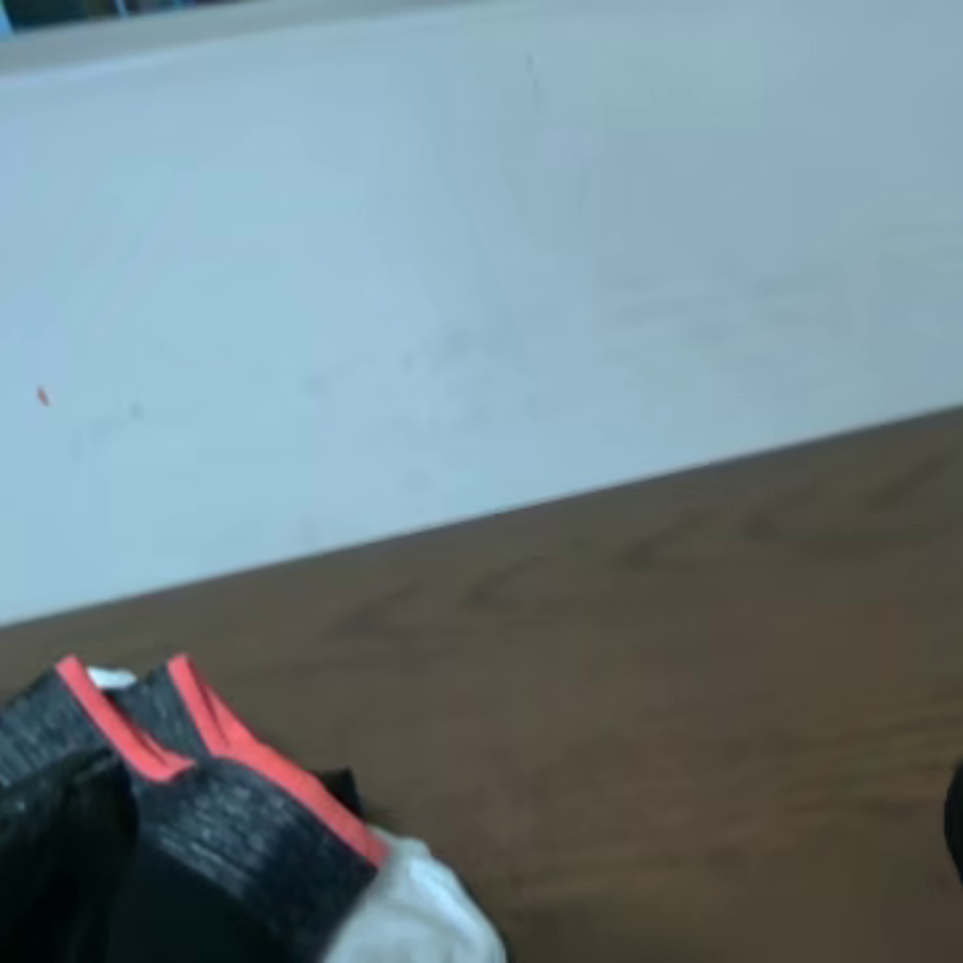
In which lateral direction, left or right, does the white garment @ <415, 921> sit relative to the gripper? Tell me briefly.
Horizontally, the white garment @ <415, 921> is offset from the gripper to the left.

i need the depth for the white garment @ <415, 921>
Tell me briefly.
Along the camera's viewing axis, the white garment @ <415, 921> is 330mm out.

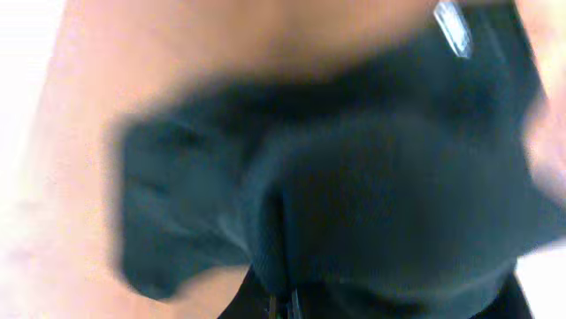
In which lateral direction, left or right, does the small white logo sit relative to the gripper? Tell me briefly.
Horizontally, the small white logo is offset from the gripper to the right.

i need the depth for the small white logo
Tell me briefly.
Along the camera's viewing axis, the small white logo is 209mm out.

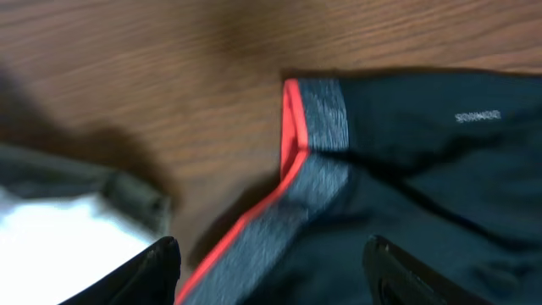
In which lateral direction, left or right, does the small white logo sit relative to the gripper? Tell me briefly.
Horizontally, the small white logo is offset from the gripper to the right.

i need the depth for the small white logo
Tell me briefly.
Along the camera's viewing axis, the small white logo is 259mm out.

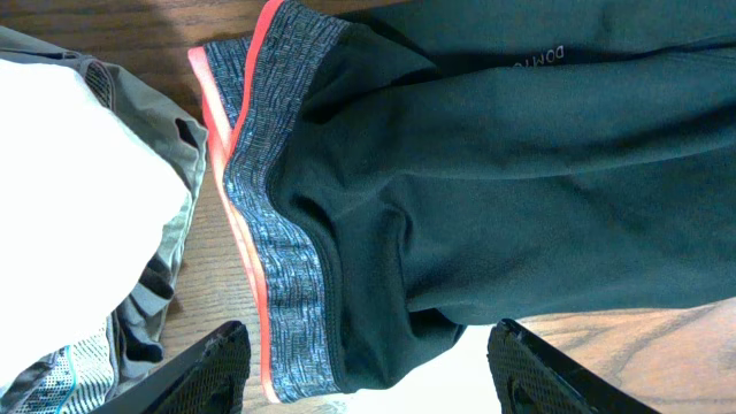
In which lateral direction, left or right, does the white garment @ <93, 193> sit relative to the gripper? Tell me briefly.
Horizontally, the white garment @ <93, 193> is offset from the gripper to the left.

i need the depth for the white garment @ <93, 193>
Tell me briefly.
Along the camera's viewing axis, the white garment @ <93, 193> is 135mm out.

